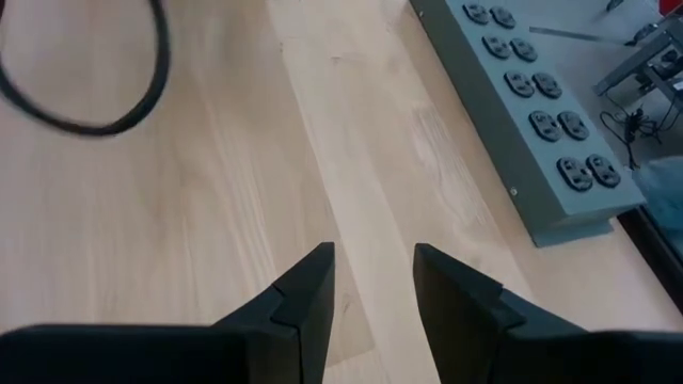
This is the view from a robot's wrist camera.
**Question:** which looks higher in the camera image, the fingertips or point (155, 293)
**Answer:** In the camera image, the fingertips appear higher than point (155, 293).

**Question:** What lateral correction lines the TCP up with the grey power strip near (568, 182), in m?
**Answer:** It comes to 0.172 metres to the right.

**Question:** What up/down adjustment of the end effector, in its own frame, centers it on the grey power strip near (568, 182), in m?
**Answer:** You'd move 0.034 metres down.

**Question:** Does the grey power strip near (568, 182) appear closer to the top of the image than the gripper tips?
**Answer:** Yes.

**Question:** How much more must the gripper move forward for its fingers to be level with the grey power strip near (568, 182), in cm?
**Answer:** Something like 17.0 centimetres.

